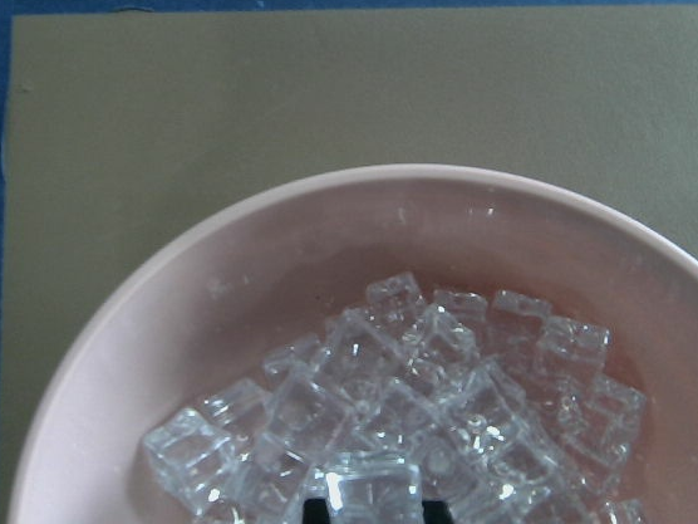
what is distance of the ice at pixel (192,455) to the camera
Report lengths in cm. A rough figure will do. 19 cm
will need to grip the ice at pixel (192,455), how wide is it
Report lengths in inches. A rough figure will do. 1 in
